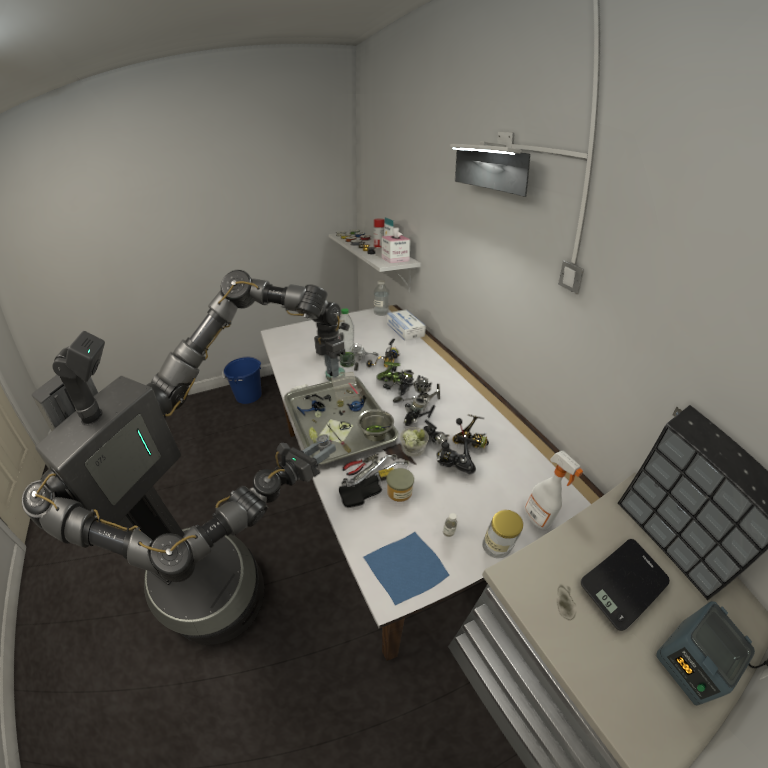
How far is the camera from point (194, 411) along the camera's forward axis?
2545 mm

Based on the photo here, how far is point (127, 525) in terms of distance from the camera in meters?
1.02

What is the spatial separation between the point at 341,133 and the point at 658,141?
7.005ft

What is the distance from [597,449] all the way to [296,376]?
124.7 cm

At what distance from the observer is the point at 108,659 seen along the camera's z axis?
1040 mm

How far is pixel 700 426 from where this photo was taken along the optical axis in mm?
664

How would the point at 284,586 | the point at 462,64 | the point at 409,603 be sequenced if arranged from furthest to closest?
1. the point at 284,586
2. the point at 462,64
3. the point at 409,603

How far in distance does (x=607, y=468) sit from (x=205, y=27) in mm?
2680

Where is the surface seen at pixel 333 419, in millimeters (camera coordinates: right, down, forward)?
(-189, 133, 1375)

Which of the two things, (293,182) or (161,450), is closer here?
(161,450)

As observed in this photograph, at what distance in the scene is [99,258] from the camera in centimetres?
186.8

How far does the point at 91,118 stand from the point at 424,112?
6.672ft

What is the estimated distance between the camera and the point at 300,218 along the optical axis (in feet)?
7.79

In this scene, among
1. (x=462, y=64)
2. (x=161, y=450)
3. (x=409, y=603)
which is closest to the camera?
(x=409, y=603)

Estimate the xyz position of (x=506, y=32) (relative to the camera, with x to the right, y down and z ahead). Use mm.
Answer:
(432, -1240, 832)

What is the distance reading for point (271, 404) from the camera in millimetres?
2633

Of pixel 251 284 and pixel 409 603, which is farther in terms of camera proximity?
pixel 251 284

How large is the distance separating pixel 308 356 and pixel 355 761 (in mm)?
1804

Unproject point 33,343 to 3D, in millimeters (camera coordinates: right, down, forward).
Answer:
(-2612, -302, 1866)

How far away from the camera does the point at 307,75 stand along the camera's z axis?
5.900 ft

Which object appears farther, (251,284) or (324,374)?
(324,374)

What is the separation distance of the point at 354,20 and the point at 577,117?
1.49 metres

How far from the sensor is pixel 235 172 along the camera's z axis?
2005 mm
